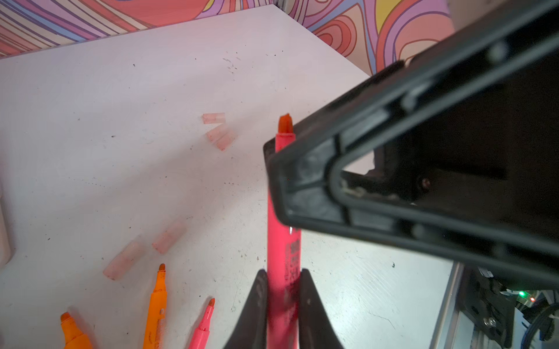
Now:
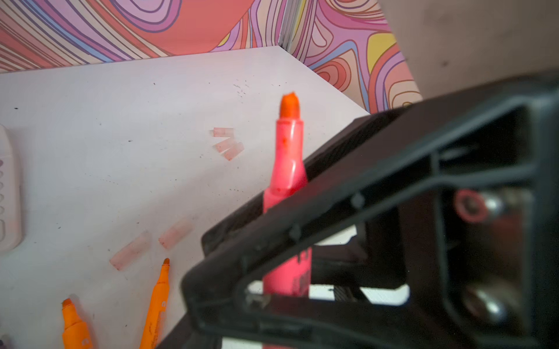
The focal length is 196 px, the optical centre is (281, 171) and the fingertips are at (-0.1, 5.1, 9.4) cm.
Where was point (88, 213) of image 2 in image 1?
[77, 222]
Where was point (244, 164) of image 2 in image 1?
[239, 153]
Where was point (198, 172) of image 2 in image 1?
[190, 166]
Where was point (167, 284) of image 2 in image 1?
[165, 292]
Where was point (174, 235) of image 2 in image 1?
[168, 239]
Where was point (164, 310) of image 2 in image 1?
[163, 318]
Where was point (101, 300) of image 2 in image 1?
[100, 310]
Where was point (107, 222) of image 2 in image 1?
[97, 229]
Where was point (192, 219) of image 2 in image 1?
[185, 219]
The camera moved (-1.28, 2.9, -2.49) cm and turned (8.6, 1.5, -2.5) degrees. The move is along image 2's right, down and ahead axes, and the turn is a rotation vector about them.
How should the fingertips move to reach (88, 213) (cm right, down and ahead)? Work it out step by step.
Match in image 1: (77, 222)
Lens distortion: small
With the camera's turn undone = (77, 222) rotated by (-8.6, -1.5, 2.5) degrees = (52, 247)
Shift in x = 52 - 88 = -36 px
Pixels from centre = 52 - 281 = -229 px
Depth = (focal length * move right - pixels from centre * move ahead) / shift = (196 * (-1.28) - (-229) * (-2.49)) / (-36) = (-250.88 - 570.21) / (-36) = -821.09 / (-36) = 22.8 cm
Right of the camera: about -22.5 cm
Down from the camera: about 4.7 cm
Offset = (right, down, depth) - fingertips = (-22.5, 4.7, 22.8) - (-0.1, 5.1, 9.4) = (-22.4, -0.4, 13.4) cm
Between the fingers? no
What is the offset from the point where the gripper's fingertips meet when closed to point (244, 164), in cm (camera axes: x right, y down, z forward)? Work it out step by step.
Match in image 1: (239, 153)
Lens distortion: small
With the camera's turn undone = (239, 153) rotated by (-8.6, -1.5, 2.5) degrees = (234, 181)
Shift in y = 181 - 164 = 17 px
Pixels from centre = 181 - 171 = 10 px
Depth = (focal length * move down - pixels from centre * move ahead) / shift = (196 * 2.9 - 10 * (-2.49)) / 17 = (568.4 - (-24.9)) / 17 = 593.3 / 17 = 34.9 cm
Right of the camera = (x - centre x) * depth / focal length = (244 - 281) * 34.9 / 196 = -6.6 cm
Down from the camera = (y - centre y) * depth / focal length = (164 - 171) * 34.9 / 196 = -1.2 cm
Offset = (right, down, depth) - fingertips = (-6.6, -1.2, 34.9) - (-0.1, 5.1, 9.4) = (-6.5, -6.3, 25.5) cm
Between the fingers? no
